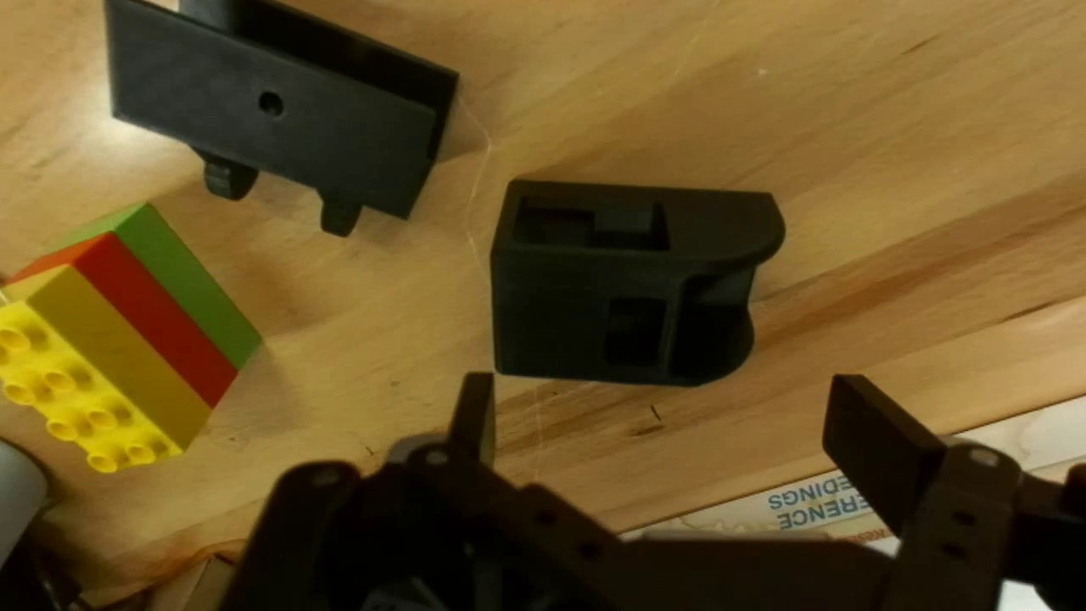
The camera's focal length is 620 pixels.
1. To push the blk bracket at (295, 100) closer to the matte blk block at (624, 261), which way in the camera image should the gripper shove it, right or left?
right
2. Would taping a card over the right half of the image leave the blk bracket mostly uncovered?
yes
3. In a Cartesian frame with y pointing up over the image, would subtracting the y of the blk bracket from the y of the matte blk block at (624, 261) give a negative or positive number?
negative
